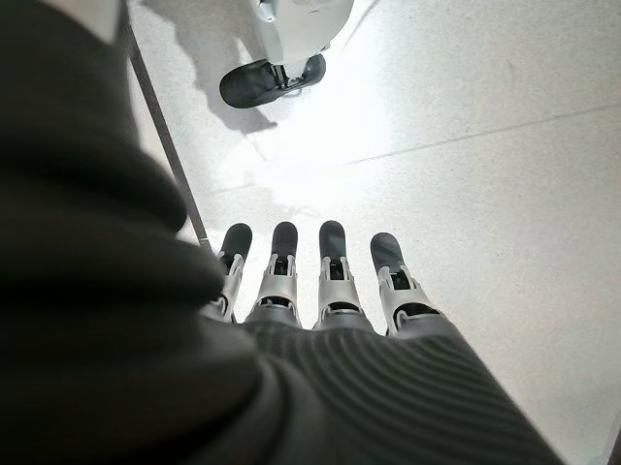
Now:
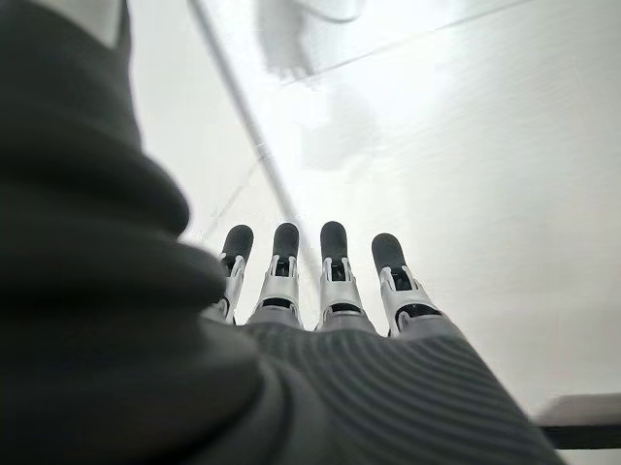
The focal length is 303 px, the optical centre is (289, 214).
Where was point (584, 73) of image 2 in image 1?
[480, 200]
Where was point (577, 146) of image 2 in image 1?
[481, 258]
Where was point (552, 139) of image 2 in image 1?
[461, 251]
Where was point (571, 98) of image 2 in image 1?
[472, 219]
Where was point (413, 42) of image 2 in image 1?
[347, 162]
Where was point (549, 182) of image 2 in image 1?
[462, 287]
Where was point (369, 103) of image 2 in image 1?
[310, 207]
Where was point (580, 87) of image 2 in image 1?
[478, 211]
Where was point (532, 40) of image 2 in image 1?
[439, 172]
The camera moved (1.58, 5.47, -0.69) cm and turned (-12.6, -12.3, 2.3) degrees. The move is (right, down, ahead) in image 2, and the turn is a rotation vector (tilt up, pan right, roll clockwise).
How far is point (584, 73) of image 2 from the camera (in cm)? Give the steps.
Match in image 1: (480, 200)
Lens distortion: too large to triangulate
Depth ≈ 46.0 cm
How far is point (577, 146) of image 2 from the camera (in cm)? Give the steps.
Match in image 1: (481, 258)
Lens distortion: too large to triangulate
Depth ≈ 50.8 cm
